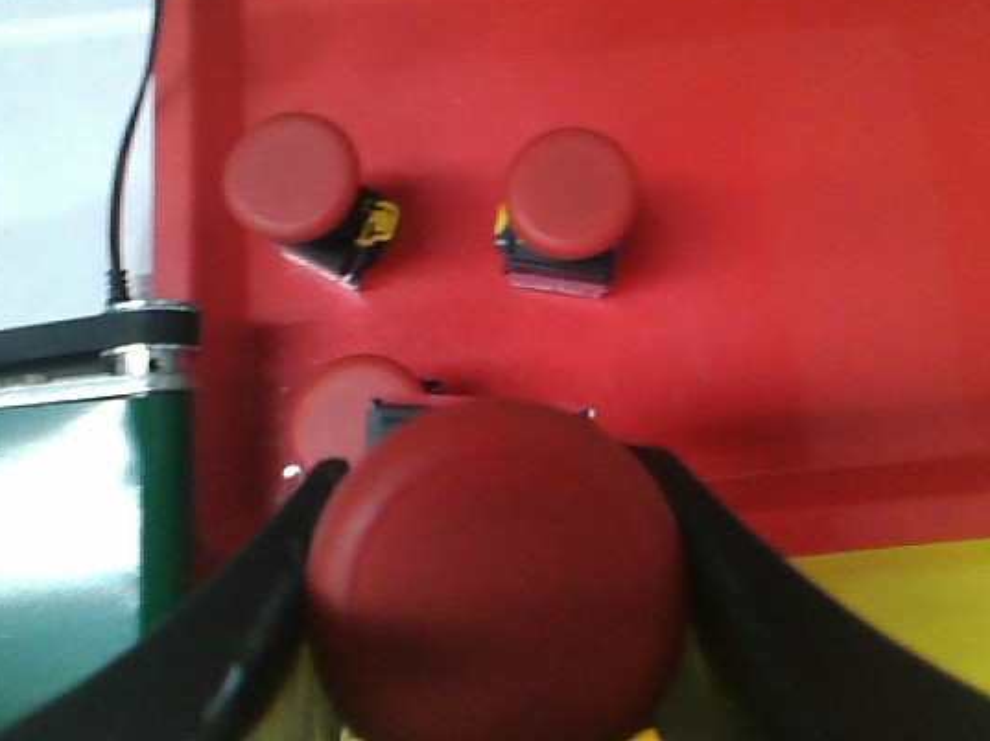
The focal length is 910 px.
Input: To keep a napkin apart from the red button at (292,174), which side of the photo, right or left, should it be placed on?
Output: right
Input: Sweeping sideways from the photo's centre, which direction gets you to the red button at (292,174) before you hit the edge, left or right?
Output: left
